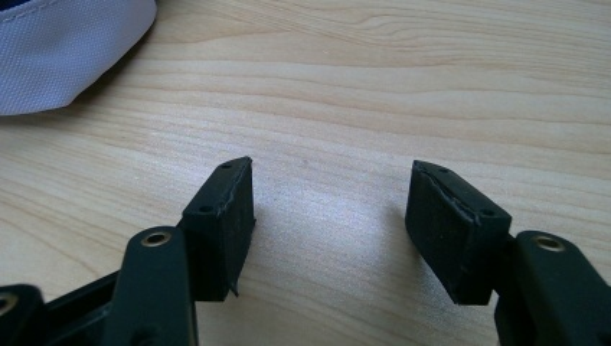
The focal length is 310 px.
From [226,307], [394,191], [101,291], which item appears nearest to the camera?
[101,291]

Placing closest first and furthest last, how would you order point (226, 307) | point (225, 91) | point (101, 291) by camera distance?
point (101, 291) < point (226, 307) < point (225, 91)

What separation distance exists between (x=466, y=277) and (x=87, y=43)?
0.15 meters

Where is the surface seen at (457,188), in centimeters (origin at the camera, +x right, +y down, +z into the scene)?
(3.7, 0.4, 7.5)

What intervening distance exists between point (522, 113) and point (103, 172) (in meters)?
0.17

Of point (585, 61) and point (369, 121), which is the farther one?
point (585, 61)

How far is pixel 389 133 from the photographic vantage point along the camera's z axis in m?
0.13

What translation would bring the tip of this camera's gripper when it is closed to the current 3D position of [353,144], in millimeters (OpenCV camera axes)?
(10, -17, 11)

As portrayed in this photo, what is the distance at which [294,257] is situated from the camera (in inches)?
4.00

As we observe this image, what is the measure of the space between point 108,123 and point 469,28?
0.18 m

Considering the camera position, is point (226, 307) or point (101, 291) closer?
point (101, 291)

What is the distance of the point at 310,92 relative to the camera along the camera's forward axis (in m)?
0.14

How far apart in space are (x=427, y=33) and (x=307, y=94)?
74 millimetres

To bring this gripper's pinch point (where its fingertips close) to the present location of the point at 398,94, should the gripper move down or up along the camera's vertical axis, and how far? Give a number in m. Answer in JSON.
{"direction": "up", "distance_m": 0.041}

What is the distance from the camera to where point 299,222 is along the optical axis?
10.8 centimetres

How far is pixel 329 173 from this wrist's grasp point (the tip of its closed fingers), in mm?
8

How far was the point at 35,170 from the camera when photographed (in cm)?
11.6

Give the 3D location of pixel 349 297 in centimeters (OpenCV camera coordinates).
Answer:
(1.4, 3.8, 9.6)

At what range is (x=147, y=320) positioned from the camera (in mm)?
46

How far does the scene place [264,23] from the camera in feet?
0.53

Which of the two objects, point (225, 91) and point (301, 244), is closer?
point (301, 244)

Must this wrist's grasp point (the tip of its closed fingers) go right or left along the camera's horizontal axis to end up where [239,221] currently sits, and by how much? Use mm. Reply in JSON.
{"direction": "left", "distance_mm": 25}

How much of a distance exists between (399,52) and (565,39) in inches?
3.42

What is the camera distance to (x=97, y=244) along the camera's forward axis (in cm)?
10.3

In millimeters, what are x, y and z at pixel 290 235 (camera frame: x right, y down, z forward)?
(-5, 21, 105)

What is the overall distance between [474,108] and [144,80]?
0.476ft

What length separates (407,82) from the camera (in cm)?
14.1
